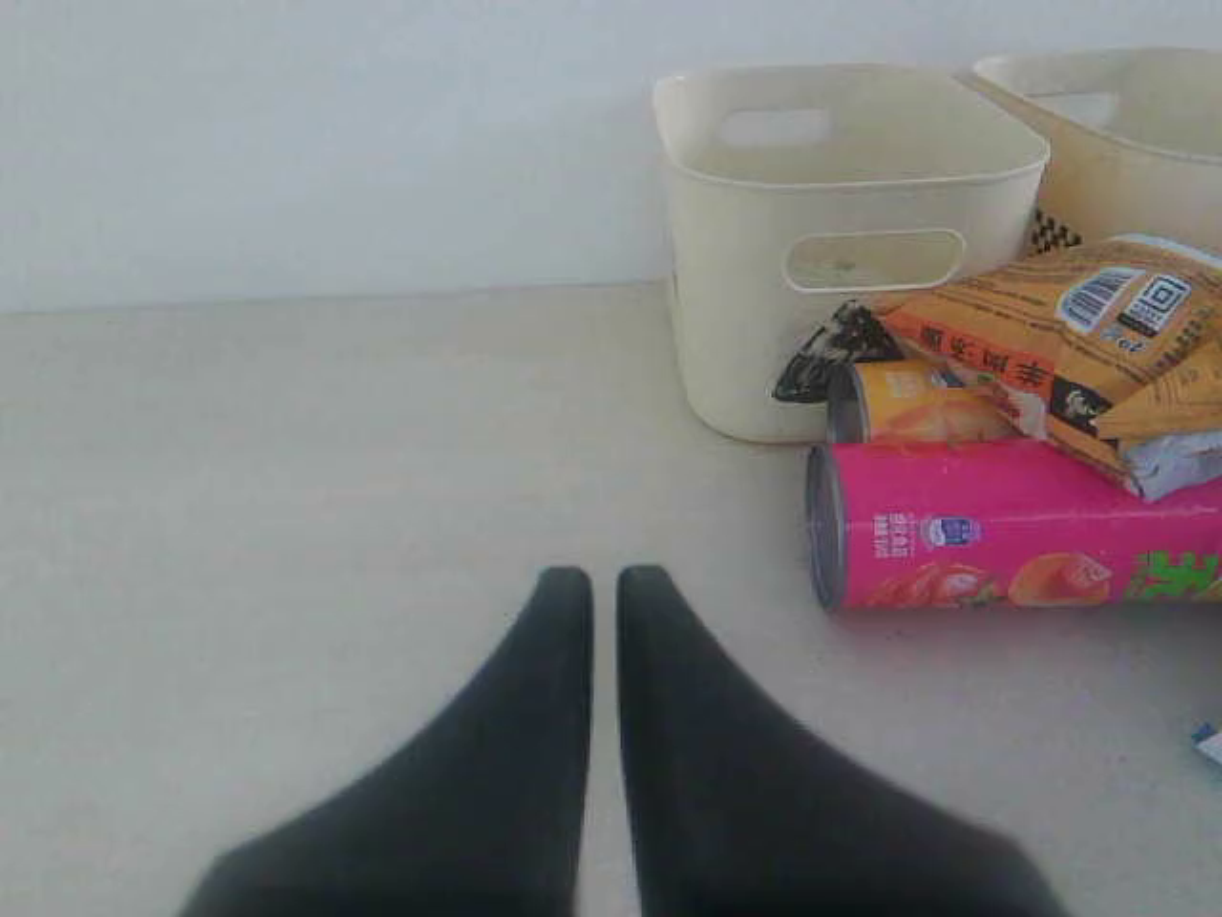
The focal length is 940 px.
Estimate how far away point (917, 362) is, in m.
0.426
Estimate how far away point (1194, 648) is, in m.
0.365
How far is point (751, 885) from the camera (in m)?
0.050
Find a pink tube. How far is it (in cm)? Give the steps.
Location: (1032, 553)
Endpoints: (1013, 440), (1015, 606)
Span in pixels = √((1015 − 1013)² + (606 − 440)²) = 166 px
Real span ≈ 6.3 cm
Depth = focal length × real span / span in pixels = 940 × 6.3 / 166 = 35.7 cm
